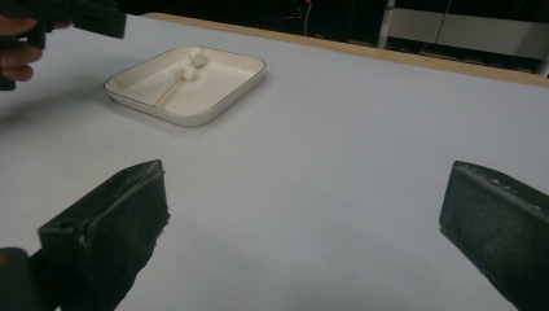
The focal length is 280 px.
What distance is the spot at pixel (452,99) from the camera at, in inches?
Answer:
~12.5 in
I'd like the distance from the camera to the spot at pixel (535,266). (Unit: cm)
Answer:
~6.1 cm
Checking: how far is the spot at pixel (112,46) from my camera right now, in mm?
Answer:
~467 mm
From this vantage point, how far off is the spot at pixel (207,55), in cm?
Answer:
~40.2 cm
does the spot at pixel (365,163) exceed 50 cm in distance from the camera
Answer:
nope
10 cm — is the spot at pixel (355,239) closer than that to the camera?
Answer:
nope
